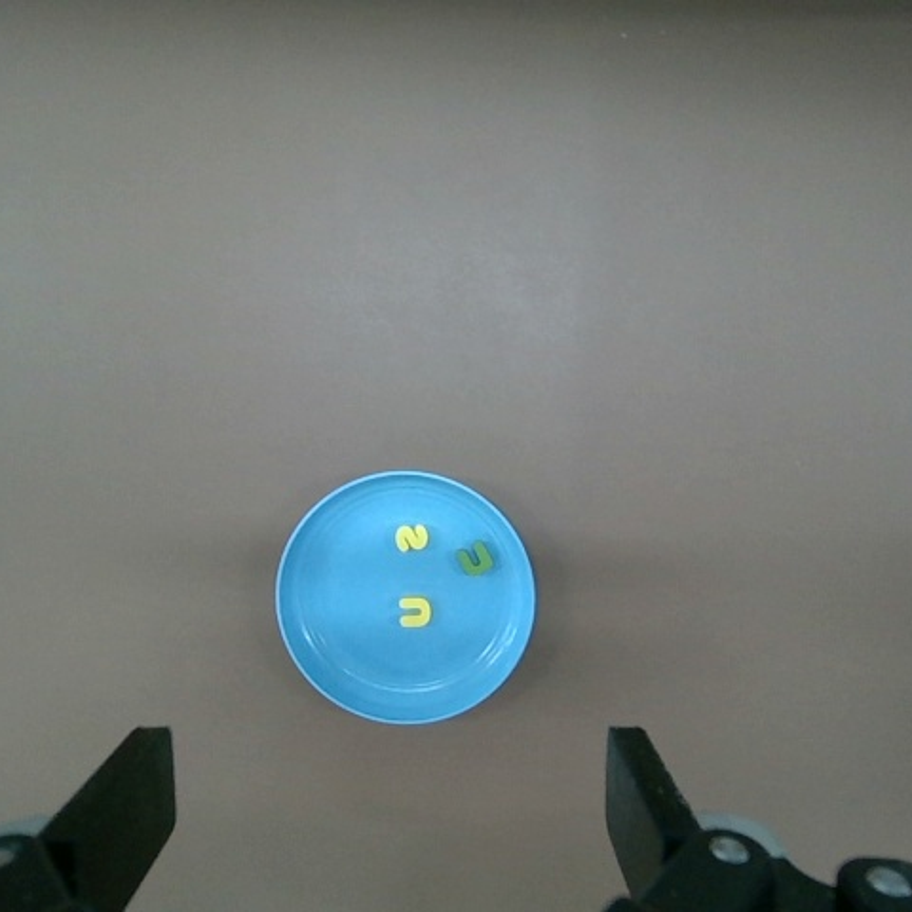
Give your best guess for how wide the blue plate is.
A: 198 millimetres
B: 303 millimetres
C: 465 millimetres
A
